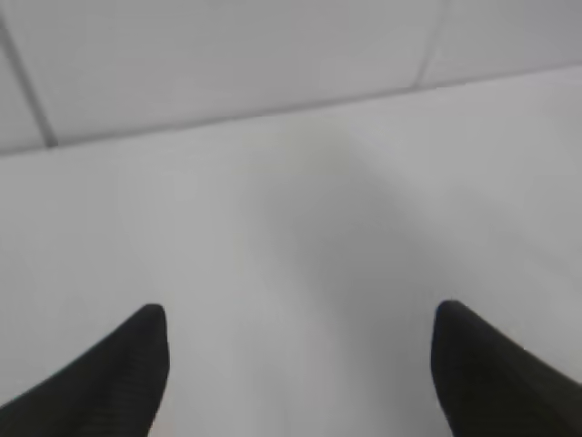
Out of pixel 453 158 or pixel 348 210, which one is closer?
pixel 348 210

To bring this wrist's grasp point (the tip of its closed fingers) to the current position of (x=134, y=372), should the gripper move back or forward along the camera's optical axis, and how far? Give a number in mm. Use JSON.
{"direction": "back", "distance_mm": 23}

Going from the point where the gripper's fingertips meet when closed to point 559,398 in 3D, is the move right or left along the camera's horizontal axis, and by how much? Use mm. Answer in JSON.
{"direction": "right", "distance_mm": 42}

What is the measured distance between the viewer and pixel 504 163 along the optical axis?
0.503m

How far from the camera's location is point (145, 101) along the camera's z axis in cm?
41.3

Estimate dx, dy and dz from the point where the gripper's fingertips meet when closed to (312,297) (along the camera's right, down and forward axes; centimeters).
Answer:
(1.4, 3.9, 23.3)

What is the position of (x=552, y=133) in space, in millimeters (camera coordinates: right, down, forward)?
(323, -87, 558)

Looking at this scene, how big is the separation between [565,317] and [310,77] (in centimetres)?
32.3

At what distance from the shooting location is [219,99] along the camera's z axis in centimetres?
44.6

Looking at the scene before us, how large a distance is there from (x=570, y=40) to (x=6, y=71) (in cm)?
65.7

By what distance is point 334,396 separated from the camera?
305 mm

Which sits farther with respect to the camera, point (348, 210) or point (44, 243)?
point (348, 210)

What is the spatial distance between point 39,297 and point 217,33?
254 mm

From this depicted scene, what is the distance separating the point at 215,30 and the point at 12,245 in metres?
0.238

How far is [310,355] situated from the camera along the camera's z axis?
0.322 m

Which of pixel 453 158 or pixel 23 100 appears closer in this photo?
pixel 23 100

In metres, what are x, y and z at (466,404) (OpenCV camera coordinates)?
(0.039, 0.045, 0.100)

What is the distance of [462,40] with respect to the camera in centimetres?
52.3

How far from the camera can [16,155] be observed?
402mm

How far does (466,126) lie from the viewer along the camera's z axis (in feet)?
1.769

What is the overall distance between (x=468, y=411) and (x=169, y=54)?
366 mm

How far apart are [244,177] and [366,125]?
167 mm

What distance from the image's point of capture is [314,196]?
427 mm

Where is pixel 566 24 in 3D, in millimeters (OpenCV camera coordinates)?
(353, -229, 576)

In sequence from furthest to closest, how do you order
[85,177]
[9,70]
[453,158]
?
[453,158]
[85,177]
[9,70]

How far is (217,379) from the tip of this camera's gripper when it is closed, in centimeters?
20.6

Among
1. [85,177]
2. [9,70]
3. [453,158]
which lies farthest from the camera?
[453,158]
